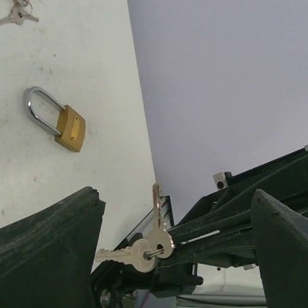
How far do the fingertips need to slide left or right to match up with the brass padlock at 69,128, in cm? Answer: I'd say 16.3 cm left.
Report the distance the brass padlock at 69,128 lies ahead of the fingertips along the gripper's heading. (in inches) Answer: Around 9.2 in to go.
